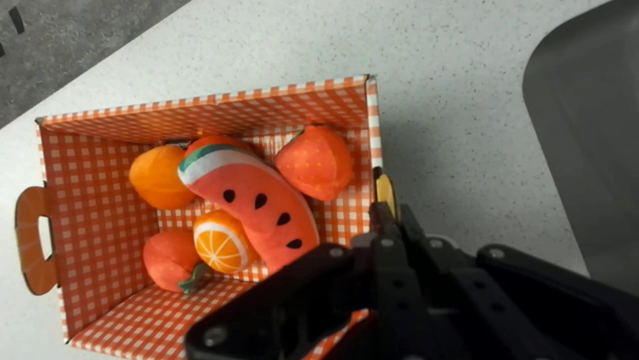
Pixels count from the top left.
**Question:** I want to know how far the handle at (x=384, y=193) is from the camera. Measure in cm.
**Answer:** 16.8 cm.

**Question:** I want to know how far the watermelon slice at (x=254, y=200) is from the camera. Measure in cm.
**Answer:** 23.9 cm.

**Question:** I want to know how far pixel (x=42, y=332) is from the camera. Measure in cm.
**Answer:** 46.9 cm.

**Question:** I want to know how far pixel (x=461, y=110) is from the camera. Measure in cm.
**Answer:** 28.0 cm.

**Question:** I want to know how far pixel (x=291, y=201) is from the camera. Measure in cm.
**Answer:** 25.3 cm.

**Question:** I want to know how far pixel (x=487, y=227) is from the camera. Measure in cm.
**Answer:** 29.1 cm.

